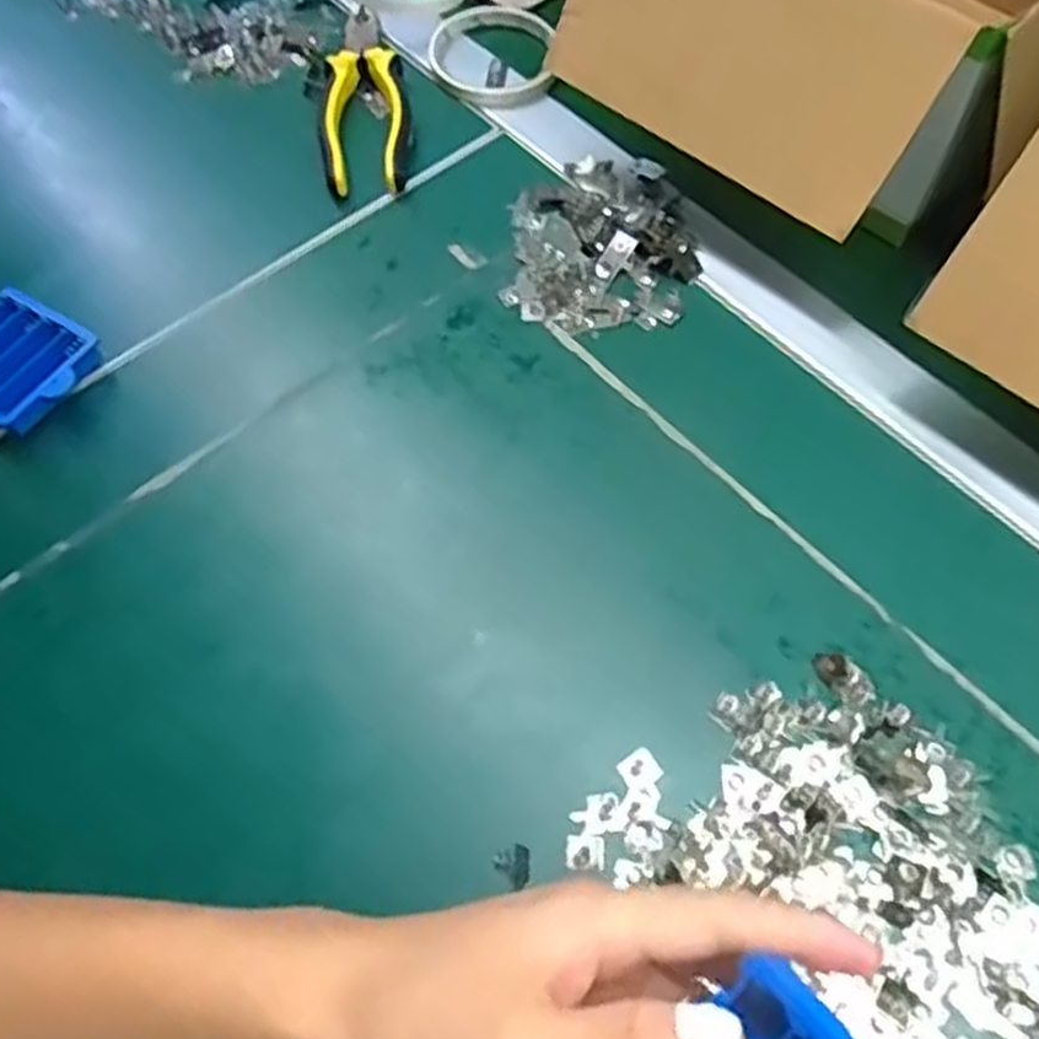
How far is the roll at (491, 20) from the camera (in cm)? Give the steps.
Opposite edges: (427, 47), (551, 47)
Real span ≈ 7.9 cm
Apparent span = 551 - 427 = 124 px
Focal length ≈ 930 px
Depth = focal length × real span / apparent span = 930 × 7.9 / 124 = 59.2 cm
